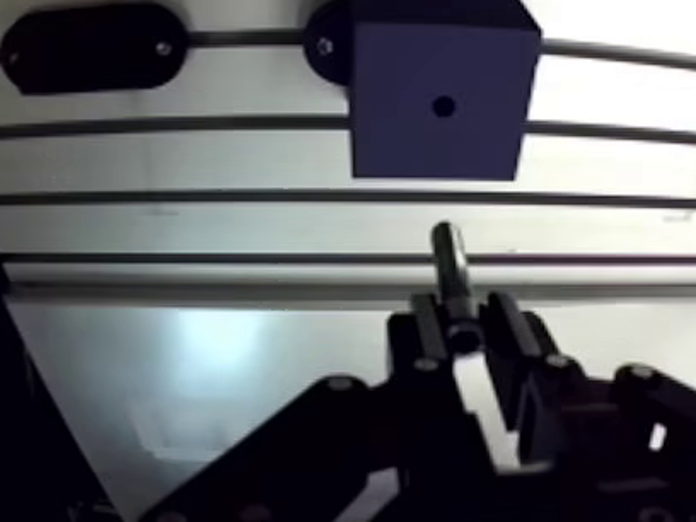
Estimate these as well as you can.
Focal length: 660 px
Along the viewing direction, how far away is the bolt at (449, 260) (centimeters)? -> 18.8
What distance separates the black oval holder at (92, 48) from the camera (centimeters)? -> 29.5
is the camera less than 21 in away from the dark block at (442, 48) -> yes
